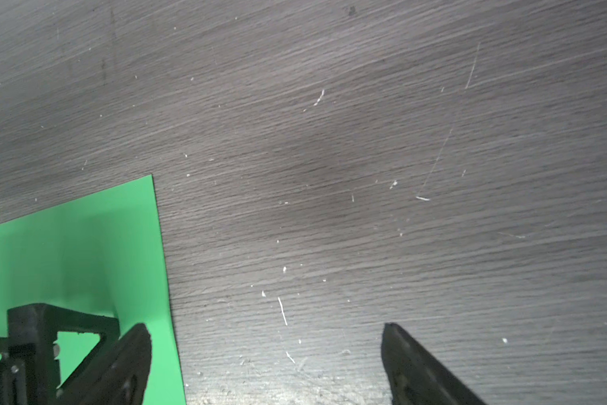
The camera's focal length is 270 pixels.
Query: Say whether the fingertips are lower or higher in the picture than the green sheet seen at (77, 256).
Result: lower
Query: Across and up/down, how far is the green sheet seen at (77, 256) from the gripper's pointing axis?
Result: left: 154mm and down: 63mm
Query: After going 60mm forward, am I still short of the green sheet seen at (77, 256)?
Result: yep
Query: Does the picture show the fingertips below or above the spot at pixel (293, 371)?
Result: above
